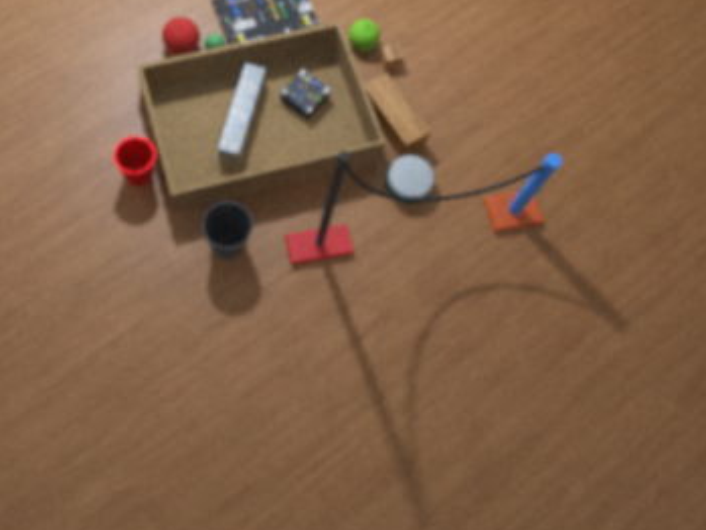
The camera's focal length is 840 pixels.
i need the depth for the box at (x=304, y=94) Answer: 151 centimeters
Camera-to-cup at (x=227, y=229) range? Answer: 144 centimeters
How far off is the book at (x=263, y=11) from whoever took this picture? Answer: 158 centimeters
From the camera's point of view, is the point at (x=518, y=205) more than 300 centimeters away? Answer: no
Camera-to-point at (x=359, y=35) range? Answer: 155 centimeters
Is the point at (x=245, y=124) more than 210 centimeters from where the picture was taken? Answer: no
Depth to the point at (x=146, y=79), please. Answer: 148 centimeters
